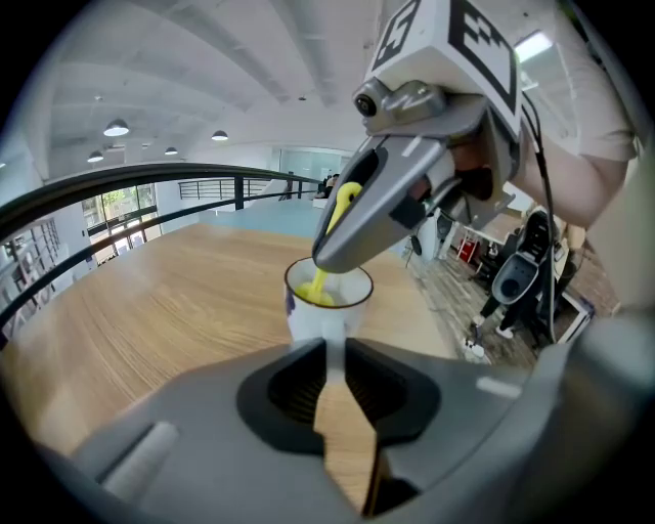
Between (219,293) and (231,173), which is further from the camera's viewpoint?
(231,173)

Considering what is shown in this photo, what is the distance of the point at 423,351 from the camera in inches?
6.80

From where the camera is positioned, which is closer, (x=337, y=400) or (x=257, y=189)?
(x=337, y=400)

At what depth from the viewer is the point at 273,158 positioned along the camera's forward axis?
4823 mm

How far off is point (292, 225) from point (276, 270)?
378 millimetres

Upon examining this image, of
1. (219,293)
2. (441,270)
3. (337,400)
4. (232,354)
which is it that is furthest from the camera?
(441,270)

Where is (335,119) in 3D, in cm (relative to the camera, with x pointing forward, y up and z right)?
(387.5, 448.1, 13.6)

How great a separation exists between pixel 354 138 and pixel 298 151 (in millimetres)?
2143

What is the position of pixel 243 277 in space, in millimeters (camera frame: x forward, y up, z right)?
(269, -34, -167)

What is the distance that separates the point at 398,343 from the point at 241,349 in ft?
0.655

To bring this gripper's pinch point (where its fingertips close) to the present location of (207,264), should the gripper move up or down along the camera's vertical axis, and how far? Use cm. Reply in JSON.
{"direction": "up", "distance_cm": 4.3}

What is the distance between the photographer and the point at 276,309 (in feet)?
0.705

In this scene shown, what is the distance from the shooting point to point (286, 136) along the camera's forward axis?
4264mm

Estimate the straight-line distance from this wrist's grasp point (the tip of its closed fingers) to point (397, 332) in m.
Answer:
0.138

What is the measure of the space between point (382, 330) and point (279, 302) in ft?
0.521

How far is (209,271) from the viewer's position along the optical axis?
0.870ft

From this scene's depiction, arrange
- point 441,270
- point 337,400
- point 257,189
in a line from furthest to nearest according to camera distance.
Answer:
point 257,189 > point 441,270 > point 337,400

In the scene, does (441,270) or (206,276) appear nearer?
(206,276)

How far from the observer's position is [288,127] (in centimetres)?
408.5

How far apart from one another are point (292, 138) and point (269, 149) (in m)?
0.923

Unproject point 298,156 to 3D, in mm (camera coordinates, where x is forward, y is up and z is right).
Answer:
(5064, 3902, -1218)

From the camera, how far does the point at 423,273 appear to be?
7.128ft

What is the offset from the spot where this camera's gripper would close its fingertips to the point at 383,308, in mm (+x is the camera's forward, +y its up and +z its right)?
(136, -29, 80)

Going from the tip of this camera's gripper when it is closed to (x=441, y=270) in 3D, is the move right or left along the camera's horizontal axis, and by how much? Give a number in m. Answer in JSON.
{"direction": "right", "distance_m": 1.953}

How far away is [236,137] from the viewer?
4.256 metres

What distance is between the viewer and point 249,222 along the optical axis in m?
0.610

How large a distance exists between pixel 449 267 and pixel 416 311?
10.426ft
